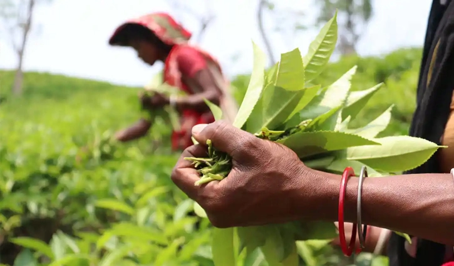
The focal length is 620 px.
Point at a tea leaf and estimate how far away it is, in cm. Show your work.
Pixel: (322, 141)
Endpoints: (277, 141), (377, 143)
Apparent span = sqrt((377 - 277)^2 + (143 - 141)^2) = 100 px
Real span: about 7.9 cm
Distance = focal length * real span / apparent span = 620 * 7.9 / 100 = 49.0 cm
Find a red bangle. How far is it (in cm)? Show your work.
Pixel: (340, 216)
Endpoints: (345, 168), (347, 256)
Apparent span = sqrt((347 - 345)^2 + (256 - 168)^2) = 88 px
Real span: about 6.6 cm
Distance = focal length * real span / apparent span = 620 * 6.6 / 88 = 46.5 cm
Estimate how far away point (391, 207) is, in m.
0.454
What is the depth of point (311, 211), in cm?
46.5
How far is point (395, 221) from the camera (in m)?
0.457
